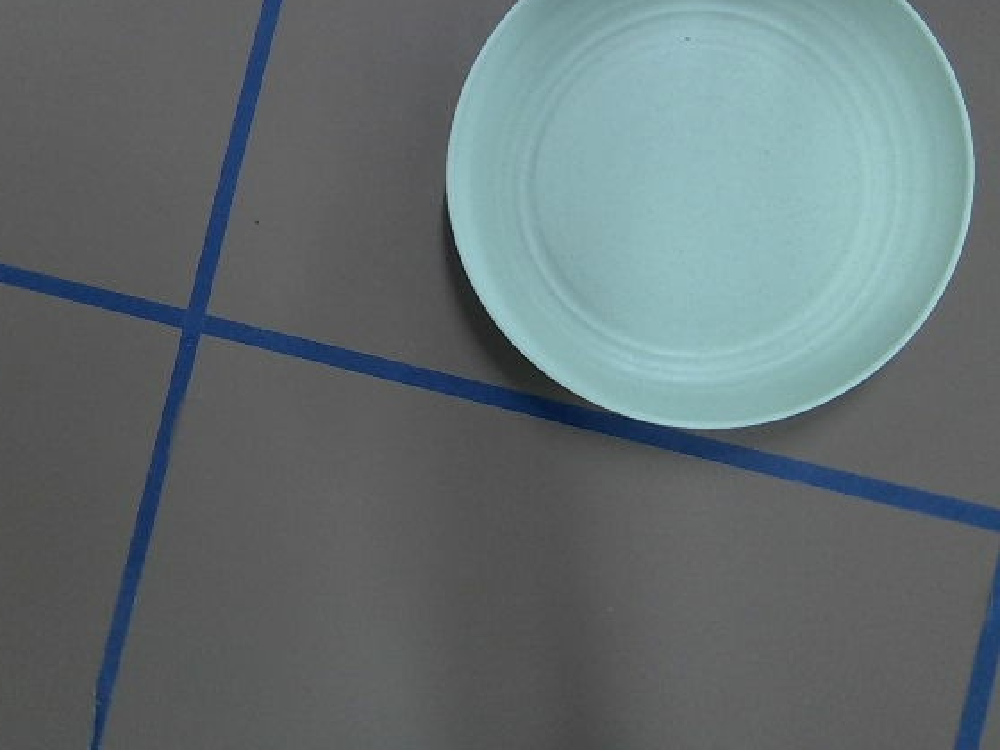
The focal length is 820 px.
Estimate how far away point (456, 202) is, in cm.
38.7
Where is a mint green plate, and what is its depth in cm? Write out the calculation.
Position in the image: (711, 165)
Edge pixels: (449, 173), (972, 173)
Size in pixels = 972 - 449 = 523 px
Physical size ≈ 23.0 cm
Distance from the camera = focal length × physical size / size in pixels = 820 × 23.0 / 523 = 36.1 cm
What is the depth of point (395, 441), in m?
0.415
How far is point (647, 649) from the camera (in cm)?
39.5
